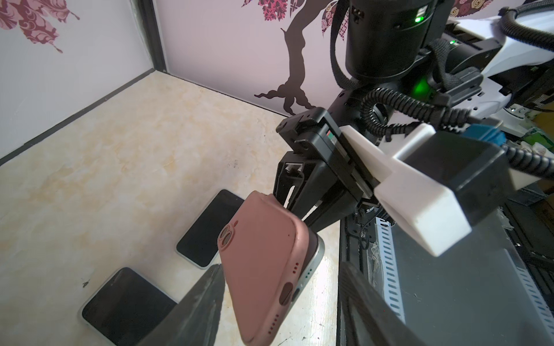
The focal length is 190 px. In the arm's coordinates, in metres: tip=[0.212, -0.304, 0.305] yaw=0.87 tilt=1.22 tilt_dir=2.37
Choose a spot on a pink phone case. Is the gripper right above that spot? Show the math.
Pink phone case: at (264, 238)
Going straight down, the gripper lands at: (271, 288)
Gap right in the image ≈ -0.004 m
Gap up in the image ≈ 0.029 m
Image right, in the arm's axes = (cos(yaw), sin(yaw)) = (cos(0.87), sin(0.87)) = (0.645, 0.764)
Image up, in the arm's axes = (-sin(yaw), cos(yaw)) = (-0.764, 0.645)
Move = gap right * image right + gap up * image up = -0.004 * (0.645, 0.764) + 0.029 * (-0.764, 0.645) = (-0.025, 0.016) m
Goal = tip + move = (0.212, -0.304) + (-0.025, 0.016) = (0.187, -0.288) m
Length of the move = sqrt((-0.025)^2 + 0.016^2) = 0.030 m
Lined up (within 0.02 m)? 0.030 >= 0.02, so no
